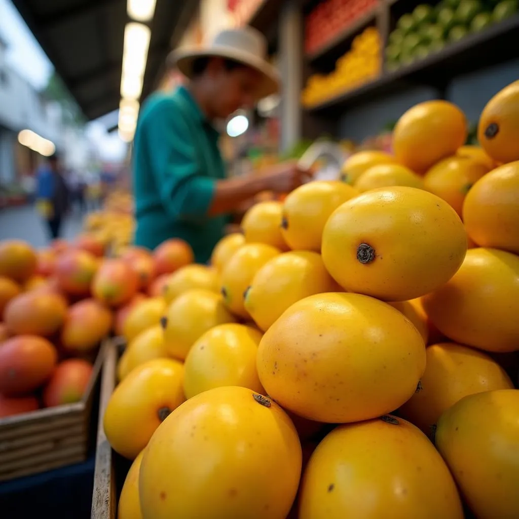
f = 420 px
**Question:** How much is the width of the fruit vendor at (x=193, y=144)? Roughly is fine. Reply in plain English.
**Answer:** About 0.5 metres.

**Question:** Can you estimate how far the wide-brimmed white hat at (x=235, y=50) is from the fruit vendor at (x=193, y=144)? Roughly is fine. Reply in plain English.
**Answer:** Estimated: 0.3 metres.

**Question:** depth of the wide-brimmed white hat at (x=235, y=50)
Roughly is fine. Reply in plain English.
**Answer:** Close to 1.3 metres.

